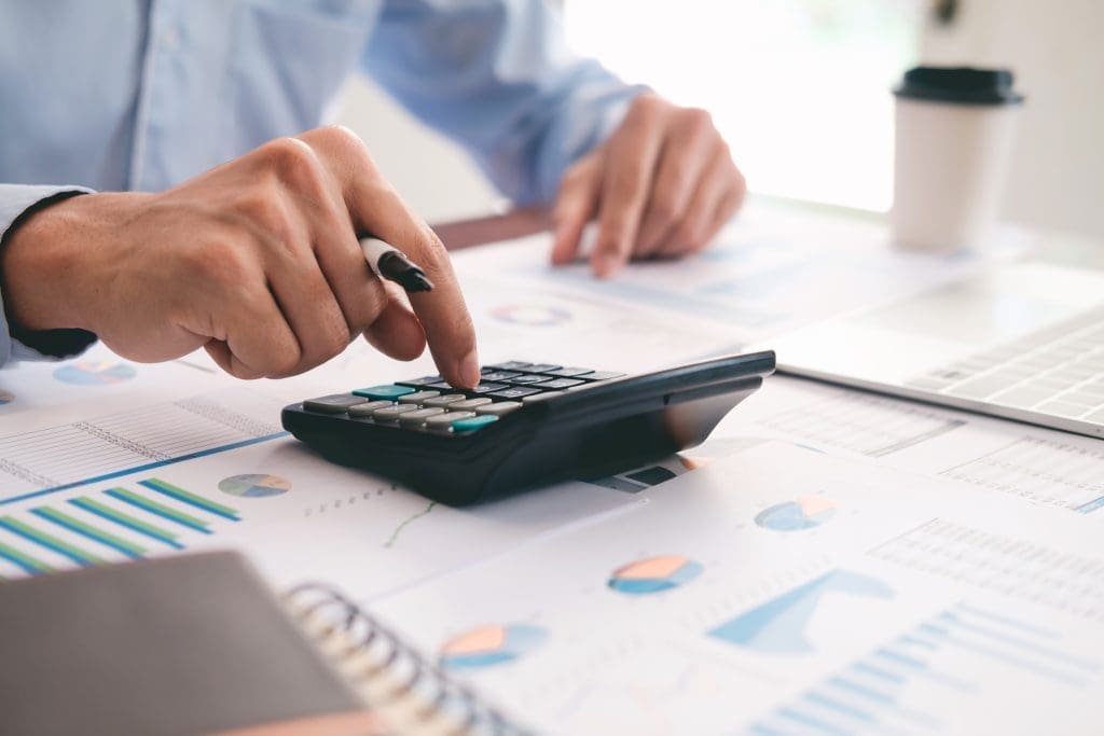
Is the breadth of the white coffee cup smaller than 13 centimetres? Reply YES or NO.
YES
What is the true 3D distance from the black calculator near x=523, y=424 to the white coffee cup near x=952, y=156? Round it. Spell it out.
fifty-three centimetres
Estimate depth: the black coffee cup lid. Round it. Spell it out.
one hundred ten centimetres
The black calculator — depth? Round it. Spell it out.
sixty-nine centimetres
